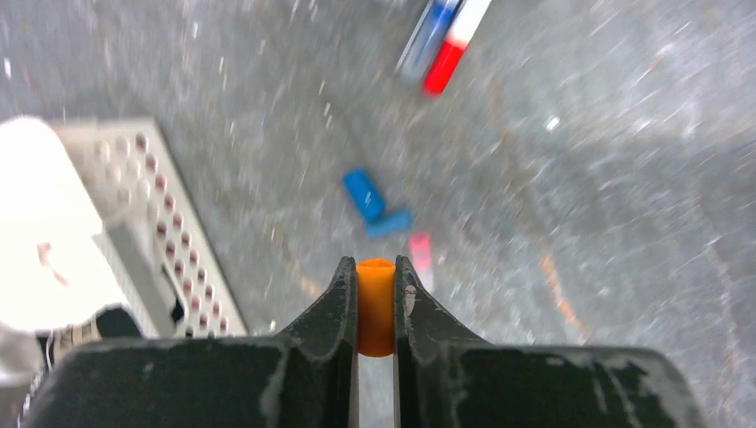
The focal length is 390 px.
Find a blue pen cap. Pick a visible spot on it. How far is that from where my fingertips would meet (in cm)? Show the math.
Where the fingertips would meet: at (378, 263), depth ≈ 14.9 cm
Blue pen cap: at (365, 196), depth ≈ 24.2 cm
Ahead = object depth - fingertip depth = 24.2 - 14.9 = 9.3 cm
Right of the fingertips ≈ -0.9 cm
Down from the fingertips ≈ -3.0 cm
Straight-line distance = √(ahead² + right² + down²) = √(9.3² + (-0.9)² + (-3.0)²) = 9.8 cm
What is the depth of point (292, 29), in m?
0.228
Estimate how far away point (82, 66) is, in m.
0.278
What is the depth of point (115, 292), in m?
0.232
